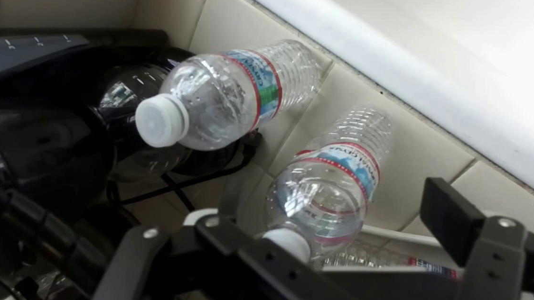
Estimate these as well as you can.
Regardless of apparent size in the photo, which is smaller, the white cap near (161, 113) or the labelled bottle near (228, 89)? Answer in JSON.
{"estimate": "white cap"}
Which way does the white cap near (161, 113) need to move, left or right, to be horizontally centred in the photo? Answer in JSON.
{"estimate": "right"}
Relative to the labelled bottle near (228, 89), how far left/right, up/down and forward/back is the white cap near (161, 113), using the camera's directions? In cm, please. Count right and down and forward as positive. Answer in JSON.
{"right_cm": -3.4, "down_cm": 1.7, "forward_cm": -2.5}
